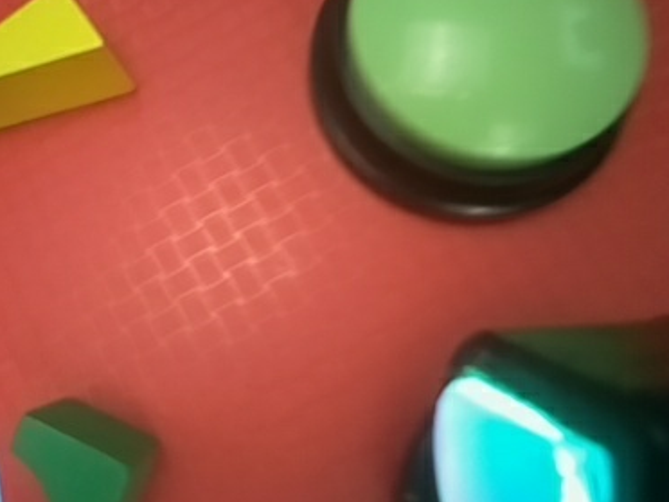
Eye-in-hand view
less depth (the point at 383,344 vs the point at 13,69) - the point at 13,69
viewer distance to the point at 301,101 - 179 mm
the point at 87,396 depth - 163 mm
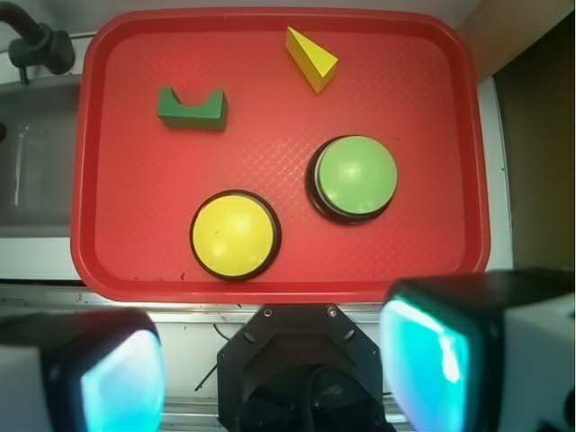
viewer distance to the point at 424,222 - 303 mm
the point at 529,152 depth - 280 mm
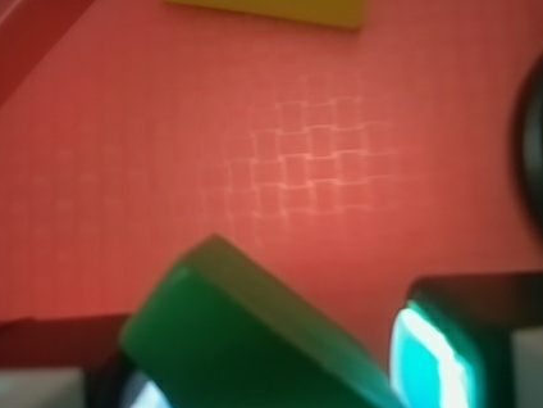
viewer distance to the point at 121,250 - 133 mm
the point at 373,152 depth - 126 mm
